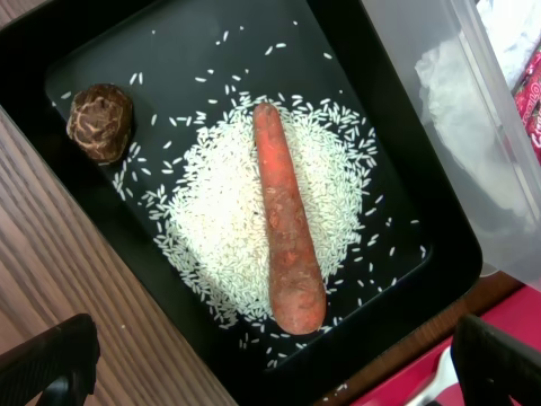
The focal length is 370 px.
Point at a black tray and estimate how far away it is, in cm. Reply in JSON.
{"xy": [80, 43], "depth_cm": 20.8}
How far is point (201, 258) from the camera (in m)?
0.243
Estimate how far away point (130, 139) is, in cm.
22.3
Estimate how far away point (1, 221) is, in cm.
22.0
